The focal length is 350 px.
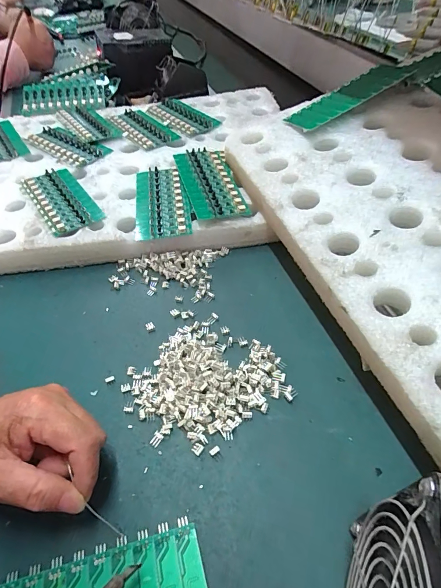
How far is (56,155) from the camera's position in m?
0.507

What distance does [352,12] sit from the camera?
1.066 m

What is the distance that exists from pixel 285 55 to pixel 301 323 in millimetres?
725

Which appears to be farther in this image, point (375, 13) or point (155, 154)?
point (375, 13)

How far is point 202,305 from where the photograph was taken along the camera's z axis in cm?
35.8

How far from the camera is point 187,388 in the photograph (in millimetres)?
282

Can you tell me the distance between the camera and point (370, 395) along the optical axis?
29.2 centimetres

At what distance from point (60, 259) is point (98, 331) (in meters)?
0.108

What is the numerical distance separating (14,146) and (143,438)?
0.492 m

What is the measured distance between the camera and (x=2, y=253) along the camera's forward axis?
0.370 meters

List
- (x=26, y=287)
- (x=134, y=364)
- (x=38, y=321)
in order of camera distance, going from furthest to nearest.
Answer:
1. (x=26, y=287)
2. (x=38, y=321)
3. (x=134, y=364)

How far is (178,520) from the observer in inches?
8.92

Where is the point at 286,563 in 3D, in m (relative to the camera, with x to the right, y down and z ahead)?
(0.042, 0.171, 0.212)

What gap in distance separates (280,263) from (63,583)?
33.6cm

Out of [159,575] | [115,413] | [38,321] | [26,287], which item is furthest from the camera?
[26,287]

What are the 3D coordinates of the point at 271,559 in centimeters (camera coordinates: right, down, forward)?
(3.3, 17.1, 21.3)

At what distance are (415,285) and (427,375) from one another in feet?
0.248

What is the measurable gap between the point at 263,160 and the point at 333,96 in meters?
0.130

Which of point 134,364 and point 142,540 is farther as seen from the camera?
point 134,364

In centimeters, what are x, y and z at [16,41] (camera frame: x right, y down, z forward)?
(-45.8, -56.5, 78.9)

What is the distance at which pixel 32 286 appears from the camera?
1.259ft

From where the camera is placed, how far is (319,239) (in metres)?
0.323

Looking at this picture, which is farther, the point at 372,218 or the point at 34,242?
the point at 34,242
